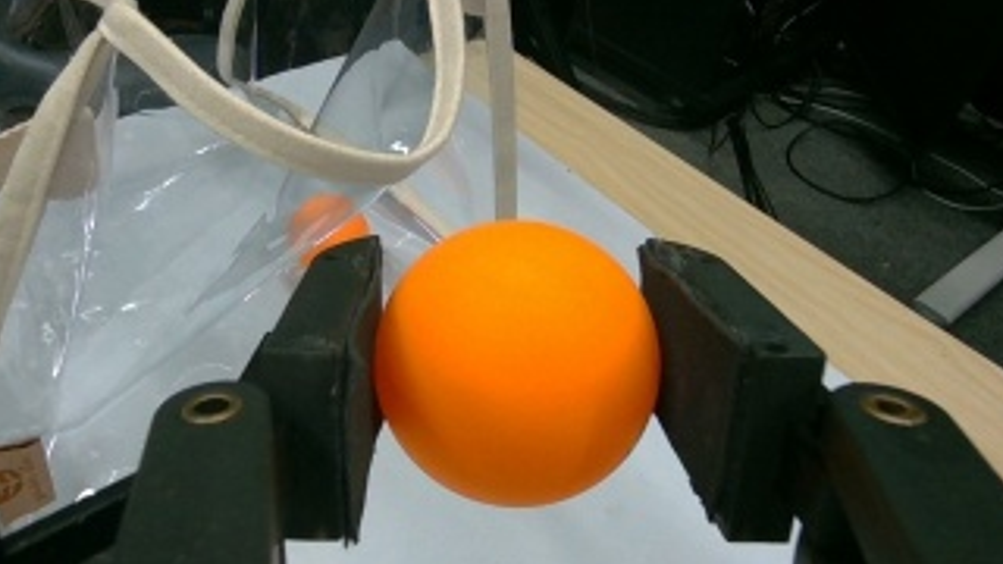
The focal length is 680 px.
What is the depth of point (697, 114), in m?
1.585
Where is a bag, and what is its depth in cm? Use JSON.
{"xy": [73, 183], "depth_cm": 18.8}
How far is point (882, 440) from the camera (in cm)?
6.2
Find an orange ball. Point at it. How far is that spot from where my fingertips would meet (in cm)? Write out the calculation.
Where the fingertips would meet: pixel (510, 292), depth: about 11.2 cm
Orange ball: pixel (515, 343), depth: about 8.2 cm
Ahead = object depth - fingertip depth = 8.2 - 11.2 = -3.0 cm
Right of the fingertips: about -0.2 cm
Down from the fingertips: about 0.4 cm
Straight-line distance = sqrt(ahead^2 + right^2 + down^2) = sqrt((-3.0)^2 + (-0.2)^2 + 0.4^2) = 3.0 cm
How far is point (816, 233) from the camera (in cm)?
138.7
